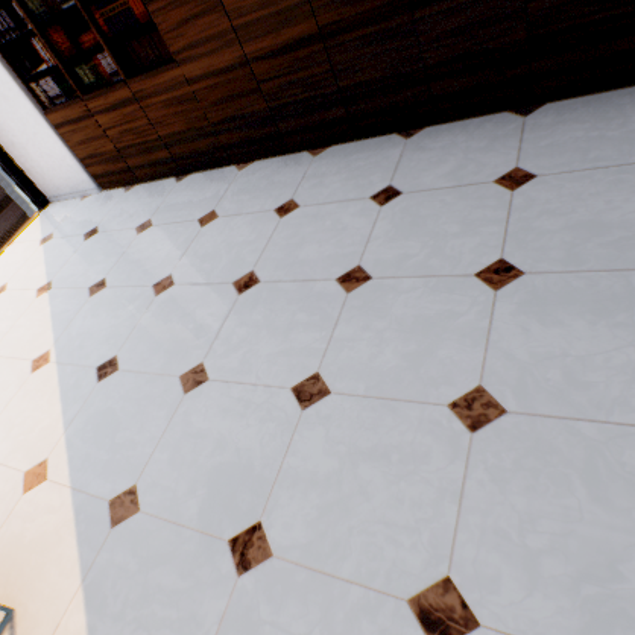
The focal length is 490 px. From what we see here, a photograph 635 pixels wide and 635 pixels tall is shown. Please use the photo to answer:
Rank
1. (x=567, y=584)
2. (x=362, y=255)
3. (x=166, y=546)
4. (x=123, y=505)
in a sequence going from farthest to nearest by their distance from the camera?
(x=362, y=255) > (x=123, y=505) > (x=166, y=546) > (x=567, y=584)

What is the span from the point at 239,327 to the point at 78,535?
136cm

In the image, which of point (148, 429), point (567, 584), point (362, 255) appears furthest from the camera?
point (362, 255)

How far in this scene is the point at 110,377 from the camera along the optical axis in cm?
297

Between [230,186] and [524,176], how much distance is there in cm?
234

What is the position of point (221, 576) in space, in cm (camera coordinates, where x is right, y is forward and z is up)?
(-39, 188, -102)

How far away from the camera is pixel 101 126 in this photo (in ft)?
14.8

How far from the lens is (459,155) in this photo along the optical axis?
3203 millimetres

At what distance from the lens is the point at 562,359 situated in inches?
79.4

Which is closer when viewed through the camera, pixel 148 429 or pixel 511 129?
pixel 148 429

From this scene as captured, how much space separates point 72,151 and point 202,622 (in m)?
4.81

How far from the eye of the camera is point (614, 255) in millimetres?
2265

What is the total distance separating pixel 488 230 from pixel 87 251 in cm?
348

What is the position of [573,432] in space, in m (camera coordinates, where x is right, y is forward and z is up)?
(0.90, 1.81, -0.41)

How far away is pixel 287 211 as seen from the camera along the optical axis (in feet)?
11.5

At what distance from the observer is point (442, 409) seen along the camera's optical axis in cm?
204

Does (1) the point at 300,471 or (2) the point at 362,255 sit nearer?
(1) the point at 300,471

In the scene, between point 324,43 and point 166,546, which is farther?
point 324,43

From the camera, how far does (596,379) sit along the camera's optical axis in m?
1.92

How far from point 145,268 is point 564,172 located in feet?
9.46

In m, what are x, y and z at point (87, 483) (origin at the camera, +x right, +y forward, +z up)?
(-1.21, 2.44, -0.88)

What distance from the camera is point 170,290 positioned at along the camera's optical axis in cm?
339

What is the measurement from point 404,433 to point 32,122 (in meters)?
4.91
